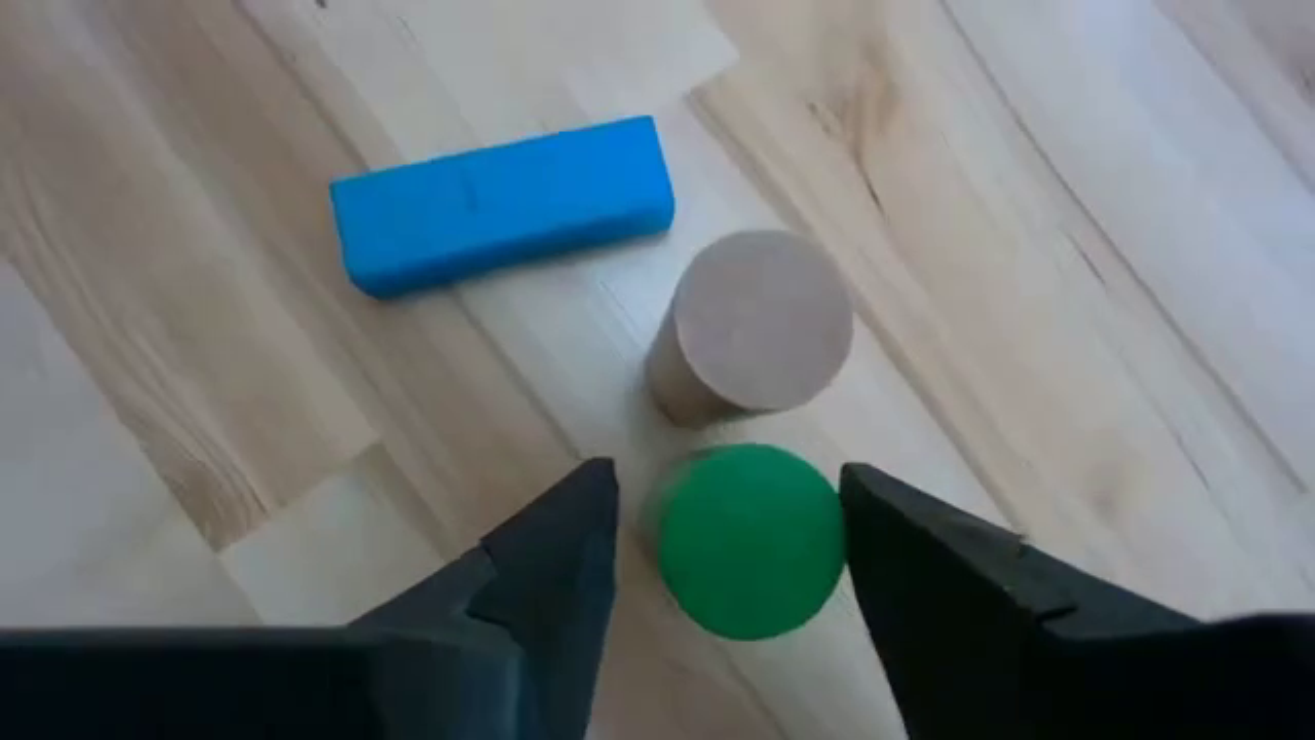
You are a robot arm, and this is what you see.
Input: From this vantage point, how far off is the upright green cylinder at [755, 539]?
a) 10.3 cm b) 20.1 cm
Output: a
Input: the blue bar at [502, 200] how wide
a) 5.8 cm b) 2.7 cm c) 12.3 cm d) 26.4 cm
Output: b
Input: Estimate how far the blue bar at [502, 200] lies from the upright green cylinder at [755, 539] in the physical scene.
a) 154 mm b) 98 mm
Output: b
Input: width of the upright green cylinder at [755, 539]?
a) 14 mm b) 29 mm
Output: b
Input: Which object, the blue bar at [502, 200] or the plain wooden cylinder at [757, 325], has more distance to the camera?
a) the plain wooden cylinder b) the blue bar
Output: b
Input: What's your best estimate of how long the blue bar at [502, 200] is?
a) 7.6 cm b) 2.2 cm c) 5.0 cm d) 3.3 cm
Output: a
